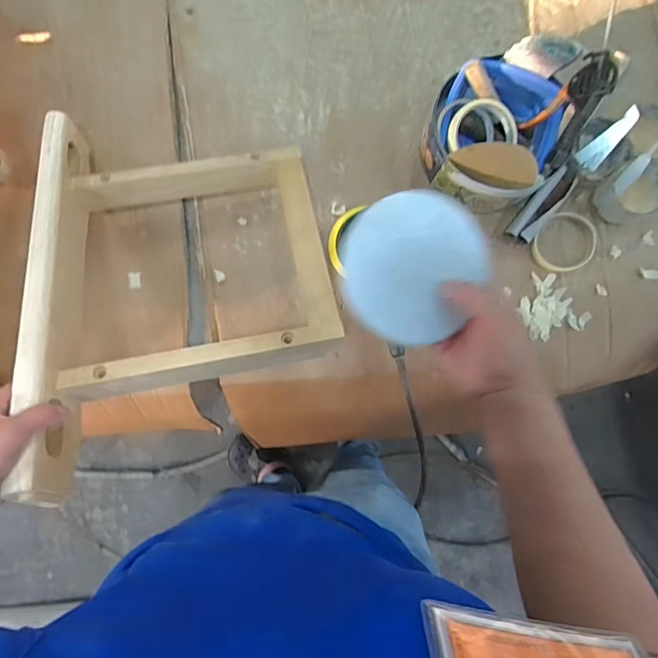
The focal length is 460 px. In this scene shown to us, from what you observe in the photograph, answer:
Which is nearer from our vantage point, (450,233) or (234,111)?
(450,233)

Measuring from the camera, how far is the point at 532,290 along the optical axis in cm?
67.0

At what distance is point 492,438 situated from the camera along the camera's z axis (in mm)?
386

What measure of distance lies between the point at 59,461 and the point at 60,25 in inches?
25.12

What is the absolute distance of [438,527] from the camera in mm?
1260

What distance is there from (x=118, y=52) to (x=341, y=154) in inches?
14.17

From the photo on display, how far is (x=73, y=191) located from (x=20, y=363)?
238 mm

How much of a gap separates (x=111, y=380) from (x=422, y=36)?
0.658 meters

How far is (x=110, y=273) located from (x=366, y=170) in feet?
1.296

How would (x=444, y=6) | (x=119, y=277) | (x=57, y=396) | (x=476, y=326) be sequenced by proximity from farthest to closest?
(x=444, y=6)
(x=119, y=277)
(x=57, y=396)
(x=476, y=326)

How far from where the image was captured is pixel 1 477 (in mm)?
388

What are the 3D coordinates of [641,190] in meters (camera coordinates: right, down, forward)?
(0.452, -0.200, 0.672)

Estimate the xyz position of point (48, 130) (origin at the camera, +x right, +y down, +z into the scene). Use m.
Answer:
(-0.355, -0.251, 0.588)

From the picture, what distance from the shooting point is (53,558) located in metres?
1.263

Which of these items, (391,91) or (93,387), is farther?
(391,91)

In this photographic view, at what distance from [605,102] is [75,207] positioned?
2.545ft

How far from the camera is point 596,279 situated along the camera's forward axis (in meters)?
0.677

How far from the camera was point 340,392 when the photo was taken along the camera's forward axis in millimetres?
674

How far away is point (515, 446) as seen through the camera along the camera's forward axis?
0.366 metres

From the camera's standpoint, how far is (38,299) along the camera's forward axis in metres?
0.479

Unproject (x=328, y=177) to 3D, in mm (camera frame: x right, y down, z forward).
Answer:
(-1, -223, 682)

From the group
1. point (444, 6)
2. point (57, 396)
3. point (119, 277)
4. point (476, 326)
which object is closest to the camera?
point (476, 326)
